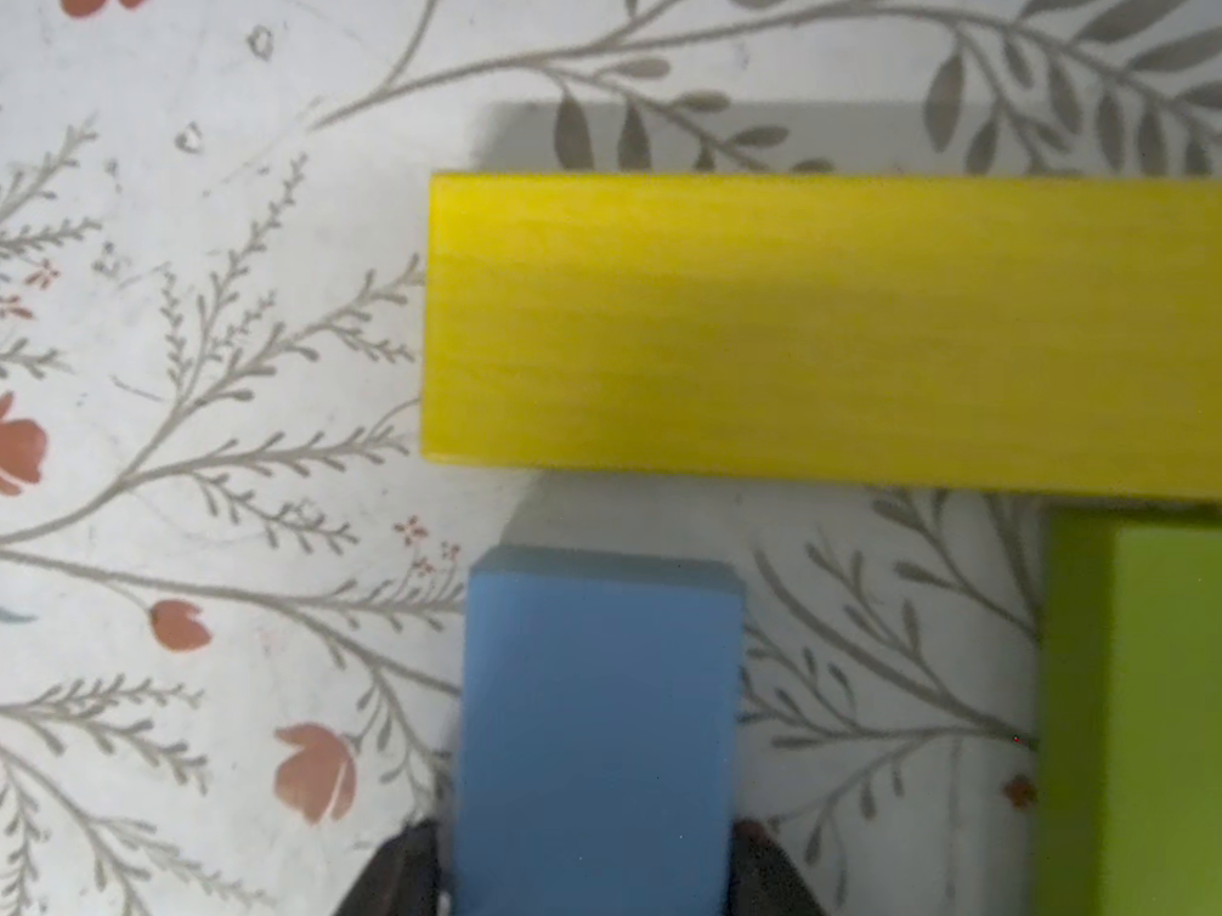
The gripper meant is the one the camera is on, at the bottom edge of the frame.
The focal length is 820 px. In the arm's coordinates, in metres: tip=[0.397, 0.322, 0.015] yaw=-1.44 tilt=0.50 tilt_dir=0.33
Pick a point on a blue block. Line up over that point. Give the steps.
Blue block: pixel (593, 797)
Where the gripper would land: (592, 882)
Offset right in the picture ≈ 0.001 m
Offset up in the picture ≈ 0.014 m
Picture right, in the arm's axes = (cos(yaw), sin(yaw)) = (cos(-1.44), sin(-1.44)) = (0.130, -0.991)
Picture up, in the arm's axes = (-sin(yaw), cos(yaw)) = (0.991, 0.130)
Move = offset right * picture right + offset up * picture up = 0.001 * (0.130, -0.991) + 0.014 * (0.991, 0.130) = (0.014, 0.001) m
Goal = tip + move = (0.397, 0.322) + (0.014, 0.001) = (0.411, 0.323) m
Distance to move = sqrt(0.014^2 + 0.001^2) = 0.014 m
Lined up before moving (within 0.02 m)? 0.014 < 0.02, so yes
